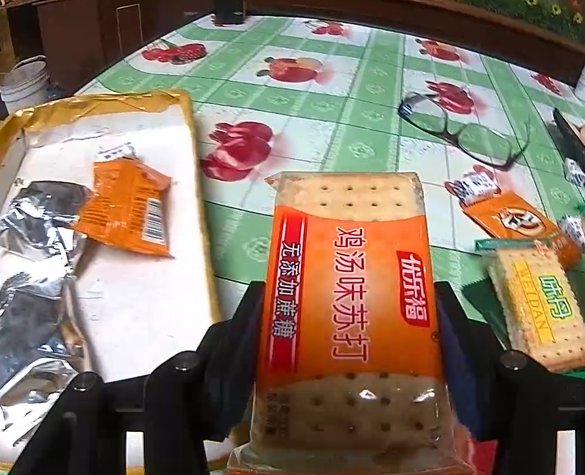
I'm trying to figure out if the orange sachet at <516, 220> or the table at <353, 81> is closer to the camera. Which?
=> the orange sachet
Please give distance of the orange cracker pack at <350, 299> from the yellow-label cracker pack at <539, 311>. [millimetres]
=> about 135 mm
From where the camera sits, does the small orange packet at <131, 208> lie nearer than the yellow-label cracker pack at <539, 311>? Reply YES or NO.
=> NO
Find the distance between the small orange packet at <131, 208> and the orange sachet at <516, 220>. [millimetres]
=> about 273 mm
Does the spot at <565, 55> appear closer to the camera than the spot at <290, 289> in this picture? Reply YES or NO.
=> NO
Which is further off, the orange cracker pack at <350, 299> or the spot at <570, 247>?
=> the spot at <570, 247>
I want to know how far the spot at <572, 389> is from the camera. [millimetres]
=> about 61 mm
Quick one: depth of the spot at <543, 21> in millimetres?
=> about 925 mm
